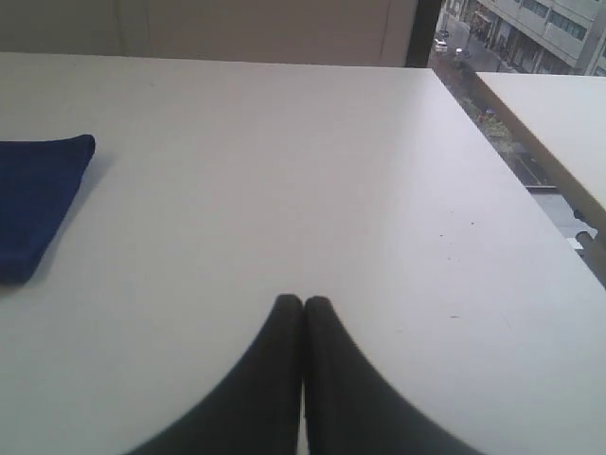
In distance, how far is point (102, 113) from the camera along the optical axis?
0.545 meters

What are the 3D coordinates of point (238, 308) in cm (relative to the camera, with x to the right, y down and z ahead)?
(-4.4, 7.0, 32.0)

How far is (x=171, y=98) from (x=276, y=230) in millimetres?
290

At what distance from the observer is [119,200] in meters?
0.413

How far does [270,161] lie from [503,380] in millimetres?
290

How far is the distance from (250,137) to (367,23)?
416 mm

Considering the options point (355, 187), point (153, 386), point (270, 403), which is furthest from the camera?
point (355, 187)

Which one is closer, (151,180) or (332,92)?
(151,180)

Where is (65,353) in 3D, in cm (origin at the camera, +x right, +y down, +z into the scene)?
(-14.4, 8.9, 28.7)

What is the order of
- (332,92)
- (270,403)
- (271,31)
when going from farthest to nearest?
1. (271,31)
2. (332,92)
3. (270,403)

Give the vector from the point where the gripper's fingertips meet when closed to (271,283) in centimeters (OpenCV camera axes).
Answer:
(-2.2, 2.4, 22.0)

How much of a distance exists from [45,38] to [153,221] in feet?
1.793

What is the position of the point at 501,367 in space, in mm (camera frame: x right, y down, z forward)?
(124, 99, 292)

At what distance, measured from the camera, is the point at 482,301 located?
0.336m

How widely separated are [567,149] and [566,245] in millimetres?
215

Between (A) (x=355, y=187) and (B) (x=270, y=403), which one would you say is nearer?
(B) (x=270, y=403)

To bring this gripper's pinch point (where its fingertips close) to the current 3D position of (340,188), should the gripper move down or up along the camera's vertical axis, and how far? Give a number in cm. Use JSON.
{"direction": "up", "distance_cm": 5.0}

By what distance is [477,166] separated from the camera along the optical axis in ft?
1.601

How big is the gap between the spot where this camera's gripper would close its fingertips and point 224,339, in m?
0.193

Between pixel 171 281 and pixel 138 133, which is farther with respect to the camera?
pixel 138 133

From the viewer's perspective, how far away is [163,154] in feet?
1.570

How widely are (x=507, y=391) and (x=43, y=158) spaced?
42.5 centimetres

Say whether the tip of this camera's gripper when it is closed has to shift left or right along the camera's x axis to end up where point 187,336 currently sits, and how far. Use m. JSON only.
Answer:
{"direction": "left", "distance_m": 0.073}

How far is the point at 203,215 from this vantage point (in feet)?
1.315

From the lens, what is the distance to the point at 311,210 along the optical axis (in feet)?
1.357

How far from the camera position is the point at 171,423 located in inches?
10.03

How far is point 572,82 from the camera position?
0.729 metres
